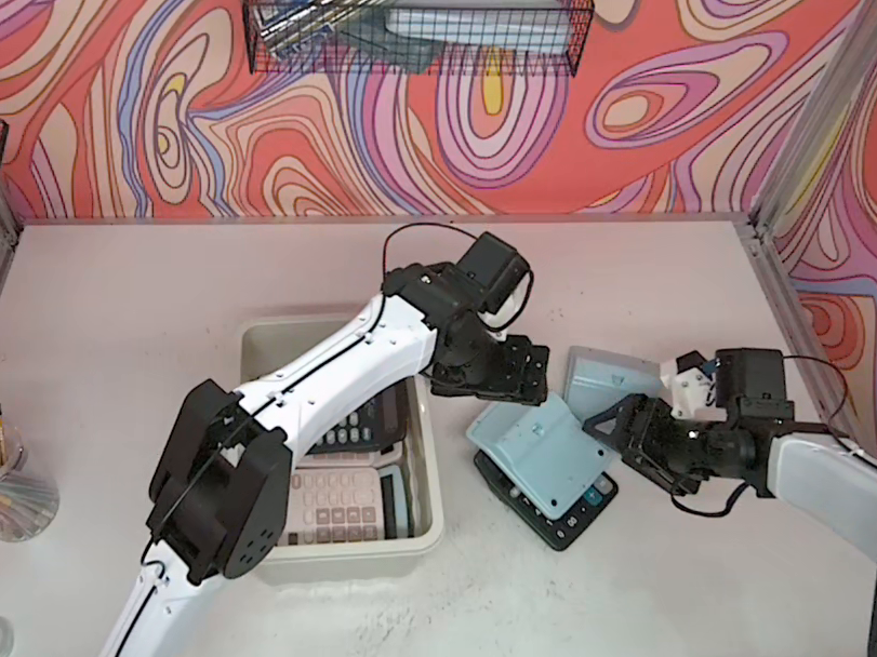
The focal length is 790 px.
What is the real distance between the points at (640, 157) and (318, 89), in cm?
49.4
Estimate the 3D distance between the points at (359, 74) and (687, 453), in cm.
63.3
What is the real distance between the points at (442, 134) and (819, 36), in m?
0.506
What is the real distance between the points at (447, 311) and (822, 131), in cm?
77.5
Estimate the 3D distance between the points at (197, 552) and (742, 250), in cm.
97.4
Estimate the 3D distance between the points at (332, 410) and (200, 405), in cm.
9.9
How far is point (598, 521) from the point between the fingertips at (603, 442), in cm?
9.1
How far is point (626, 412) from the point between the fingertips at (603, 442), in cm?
9.2
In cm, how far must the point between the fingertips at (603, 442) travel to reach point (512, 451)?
11.5
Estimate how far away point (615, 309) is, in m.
1.114
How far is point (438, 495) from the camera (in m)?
0.789
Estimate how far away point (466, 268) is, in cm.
74.9
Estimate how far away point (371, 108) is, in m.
1.123
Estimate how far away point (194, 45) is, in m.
1.043
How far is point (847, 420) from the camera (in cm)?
105.9
